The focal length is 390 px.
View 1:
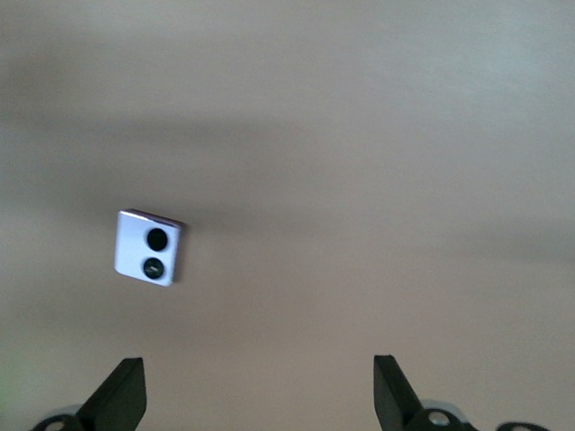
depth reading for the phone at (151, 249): 47cm
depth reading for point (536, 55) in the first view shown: 37cm
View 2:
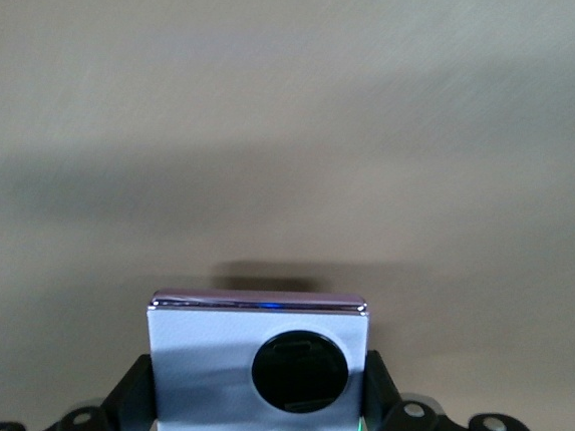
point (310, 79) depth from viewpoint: 14cm
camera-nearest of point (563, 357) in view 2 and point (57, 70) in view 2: point (57, 70) in view 2
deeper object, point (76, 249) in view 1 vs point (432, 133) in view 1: point (76, 249) in view 1
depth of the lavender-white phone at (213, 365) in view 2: 13cm
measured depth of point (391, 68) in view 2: 14cm
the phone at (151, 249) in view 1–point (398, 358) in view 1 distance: 34cm
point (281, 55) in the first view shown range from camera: 40cm
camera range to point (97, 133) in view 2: 15cm
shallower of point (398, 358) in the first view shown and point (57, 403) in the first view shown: point (398, 358) in the first view shown
